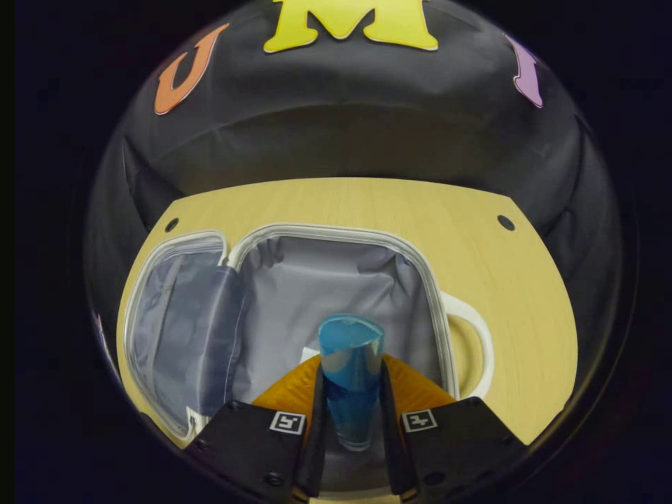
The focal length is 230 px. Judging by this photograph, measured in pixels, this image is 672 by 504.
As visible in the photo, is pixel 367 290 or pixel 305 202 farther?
pixel 305 202

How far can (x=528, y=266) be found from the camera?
0.33 metres

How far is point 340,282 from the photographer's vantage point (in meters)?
0.29

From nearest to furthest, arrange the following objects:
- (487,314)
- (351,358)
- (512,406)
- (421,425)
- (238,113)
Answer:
(421,425) → (351,358) → (512,406) → (487,314) → (238,113)

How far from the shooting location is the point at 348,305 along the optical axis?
10.64 inches

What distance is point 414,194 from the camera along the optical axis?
0.48 metres

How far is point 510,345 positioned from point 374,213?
13.82 inches

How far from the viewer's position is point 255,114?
39.8cm

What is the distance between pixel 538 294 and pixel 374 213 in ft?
1.17

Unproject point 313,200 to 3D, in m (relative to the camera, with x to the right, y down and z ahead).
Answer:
(-0.046, -0.124, 0.474)

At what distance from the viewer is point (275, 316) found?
0.25 metres

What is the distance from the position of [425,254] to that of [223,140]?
1.679 ft

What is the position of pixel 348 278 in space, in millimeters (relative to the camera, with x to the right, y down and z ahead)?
(17, 37, 292)

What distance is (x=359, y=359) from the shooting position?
0.305ft

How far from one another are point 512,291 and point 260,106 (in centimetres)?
63.1

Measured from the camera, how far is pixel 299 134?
48.1 centimetres

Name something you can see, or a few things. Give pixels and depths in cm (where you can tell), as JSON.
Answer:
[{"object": "white handle", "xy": [473, 343], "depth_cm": 23.4}, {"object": "suitcase", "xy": [323, 287]}, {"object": "counter", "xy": [519, 294], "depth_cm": 28.3}, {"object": "blue bottle", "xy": [349, 381], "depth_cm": 9.6}]

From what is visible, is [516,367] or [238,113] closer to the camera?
[516,367]
